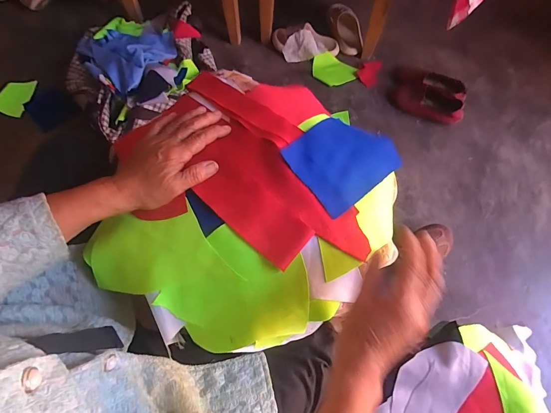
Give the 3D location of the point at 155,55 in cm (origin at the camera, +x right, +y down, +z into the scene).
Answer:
(-35.5, -45.0, 96.3)

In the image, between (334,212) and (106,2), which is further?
(106,2)

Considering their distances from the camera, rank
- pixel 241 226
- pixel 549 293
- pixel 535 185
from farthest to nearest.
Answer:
pixel 535 185
pixel 549 293
pixel 241 226

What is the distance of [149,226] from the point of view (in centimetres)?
38.8

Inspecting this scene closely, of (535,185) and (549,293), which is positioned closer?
(549,293)

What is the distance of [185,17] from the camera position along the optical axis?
989mm

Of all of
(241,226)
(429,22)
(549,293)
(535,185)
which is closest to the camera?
(241,226)

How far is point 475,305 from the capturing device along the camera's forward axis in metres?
0.81

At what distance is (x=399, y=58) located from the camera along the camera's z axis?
1152 mm

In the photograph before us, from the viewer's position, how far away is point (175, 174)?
0.38m

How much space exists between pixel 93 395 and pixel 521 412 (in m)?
0.56

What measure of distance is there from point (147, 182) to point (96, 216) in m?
0.07

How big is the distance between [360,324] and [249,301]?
12.7 cm

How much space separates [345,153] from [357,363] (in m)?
0.25

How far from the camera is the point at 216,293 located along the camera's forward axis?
0.37 m

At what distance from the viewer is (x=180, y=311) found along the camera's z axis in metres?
0.38

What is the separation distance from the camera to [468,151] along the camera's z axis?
3.181 feet

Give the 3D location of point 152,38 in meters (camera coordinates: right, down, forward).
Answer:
(-0.367, -0.503, 0.967)

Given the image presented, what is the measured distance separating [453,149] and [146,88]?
0.91 m

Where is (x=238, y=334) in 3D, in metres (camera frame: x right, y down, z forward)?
(-0.044, 0.151, 0.380)

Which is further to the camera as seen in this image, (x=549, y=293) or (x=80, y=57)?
(x=80, y=57)

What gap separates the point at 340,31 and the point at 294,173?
899 millimetres

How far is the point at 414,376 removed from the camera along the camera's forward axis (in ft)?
1.57
